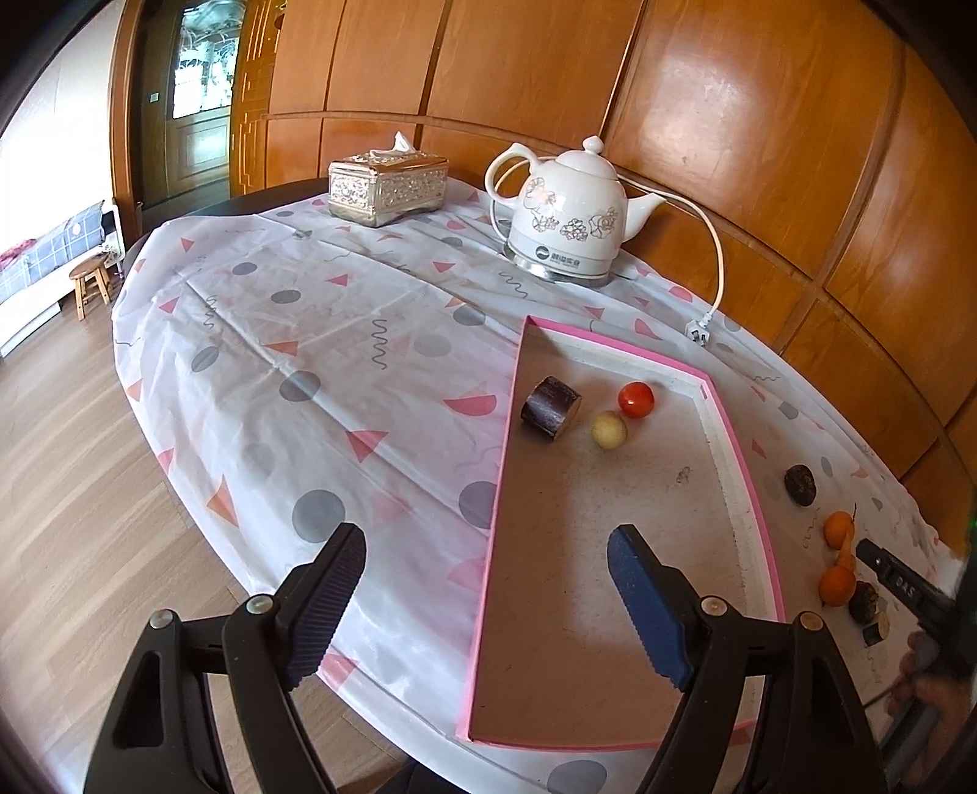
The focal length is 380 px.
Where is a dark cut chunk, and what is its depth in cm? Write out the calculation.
Position in the image: (550, 408)
Edge pixels: (535, 428), (566, 384)
Span in the image = sqrt((566 - 535)^2 + (428 - 384)^2) = 54 px
Physical span: about 3.4 cm
Depth = focal length * physical span / span in the image = 380 * 3.4 / 54 = 23.9 cm
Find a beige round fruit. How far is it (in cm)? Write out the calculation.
Position in the image: (609, 429)
Edge pixels: (600, 413), (617, 447)
Span in the image = sqrt((617 - 600)^2 + (447 - 413)^2) = 38 px
Physical span: about 2.5 cm
Depth = focal length * physical span / span in the image = 380 * 2.5 / 38 = 25.0 cm
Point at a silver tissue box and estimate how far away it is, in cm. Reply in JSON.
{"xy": [388, 188], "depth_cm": 43.9}
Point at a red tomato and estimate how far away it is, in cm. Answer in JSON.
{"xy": [637, 400], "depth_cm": 26.8}
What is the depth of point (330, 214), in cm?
48.5
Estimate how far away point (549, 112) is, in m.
0.435
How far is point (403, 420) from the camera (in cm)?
23.5
